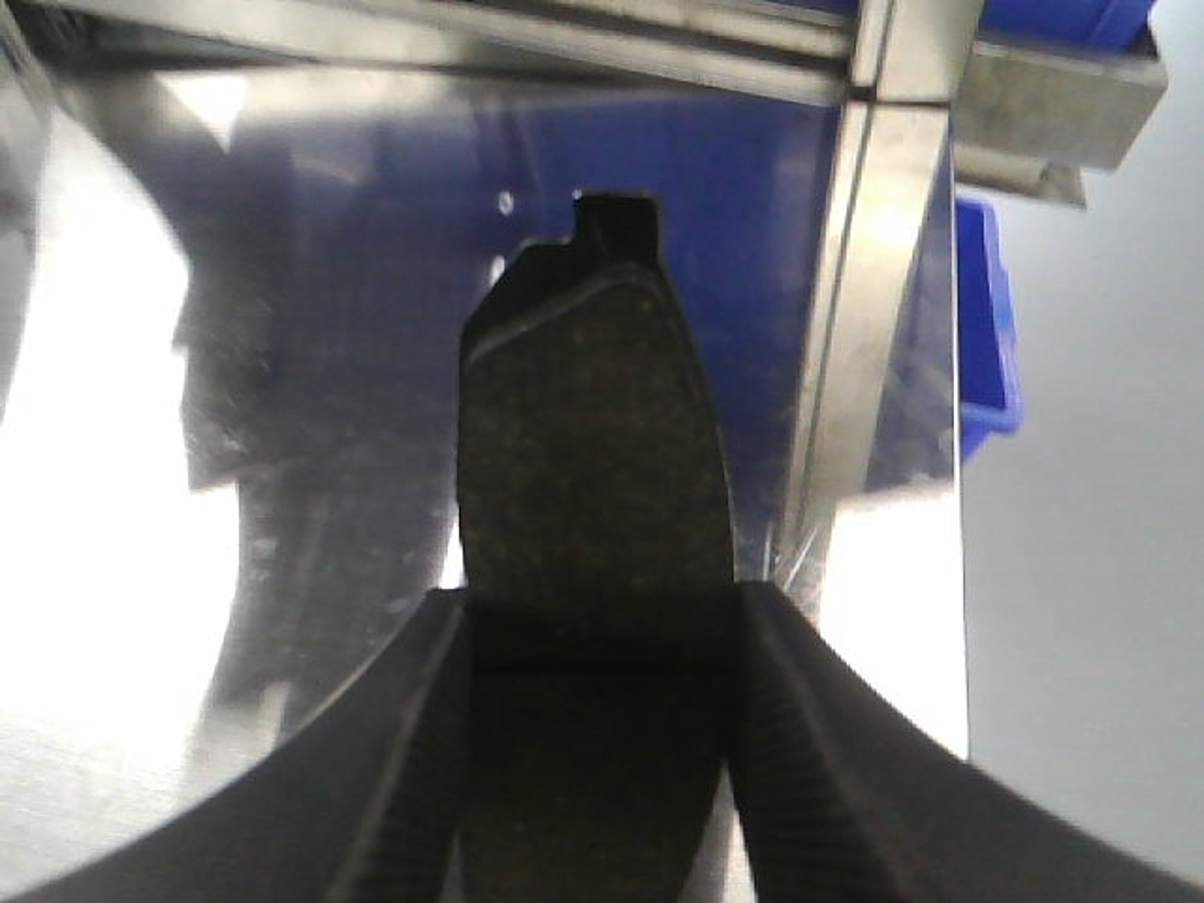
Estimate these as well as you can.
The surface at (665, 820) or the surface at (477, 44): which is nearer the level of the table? the surface at (477, 44)
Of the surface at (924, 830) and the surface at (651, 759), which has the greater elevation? the surface at (924, 830)
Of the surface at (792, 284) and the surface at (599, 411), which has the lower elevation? the surface at (792, 284)
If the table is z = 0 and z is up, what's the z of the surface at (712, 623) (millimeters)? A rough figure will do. about 227 mm
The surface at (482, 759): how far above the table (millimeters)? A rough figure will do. about 216 mm
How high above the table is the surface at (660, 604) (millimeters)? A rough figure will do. about 229 mm
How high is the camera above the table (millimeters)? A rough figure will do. about 332 mm
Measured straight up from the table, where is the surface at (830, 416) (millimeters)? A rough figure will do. about 0 mm
